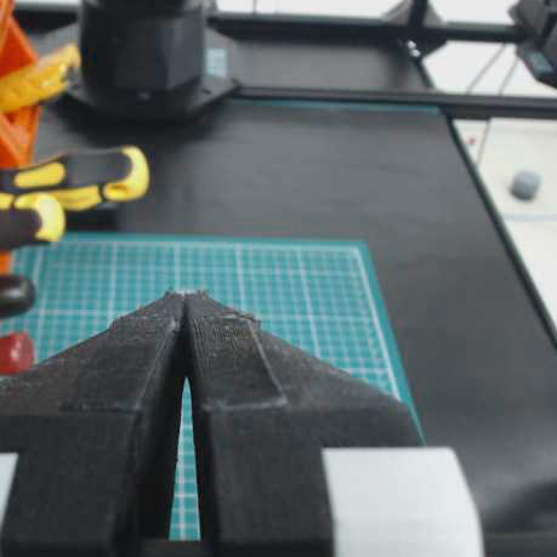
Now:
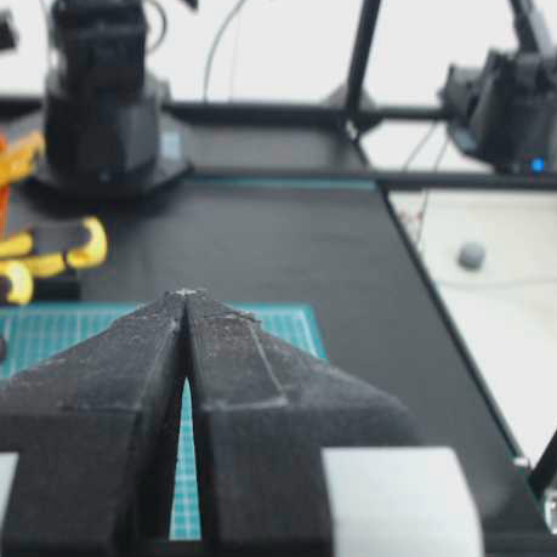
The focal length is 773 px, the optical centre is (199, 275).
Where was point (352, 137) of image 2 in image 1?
[414, 56]
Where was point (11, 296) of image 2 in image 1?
[40, 234]
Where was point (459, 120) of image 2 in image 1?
[533, 42]
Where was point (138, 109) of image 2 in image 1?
[182, 22]
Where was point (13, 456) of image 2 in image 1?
on the gripper
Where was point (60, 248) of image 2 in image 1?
[95, 179]
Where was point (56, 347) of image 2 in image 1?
[91, 282]
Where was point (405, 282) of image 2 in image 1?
[470, 219]
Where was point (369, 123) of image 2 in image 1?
[432, 42]
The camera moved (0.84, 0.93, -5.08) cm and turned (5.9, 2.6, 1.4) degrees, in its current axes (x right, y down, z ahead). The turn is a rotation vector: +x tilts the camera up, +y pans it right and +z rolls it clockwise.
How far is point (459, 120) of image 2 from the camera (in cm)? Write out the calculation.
Match in image 1: (533, 42)
Lens distortion: small
Corrected for the turn = (533, 42) rotated by (-5.9, -2.6, -1.4) degrees = (480, 123)
Parallax in x = 480 − 459 = 21 px
Pixels from centre = 480 − 199 = 281 px
Depth = (focal length × move right − pixels from centre × move ahead) ÷ parallax = (773 × 0.84 − 281 × (-5.08)) ÷ 21 = (649.32 − (-1427.48)) ÷ 21 = 2076.8 ÷ 21 = 98.9 cm
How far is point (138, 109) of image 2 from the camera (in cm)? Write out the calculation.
Match in image 1: (182, 22)
Lens distortion: small
Corrected for the turn = (182, 22) rotated by (-5.9, -2.6, -1.4) degrees = (143, 108)
Parallax in x = 143 − 138 = 5 px, too small to triangulate
Depth ≈ 78.0 cm
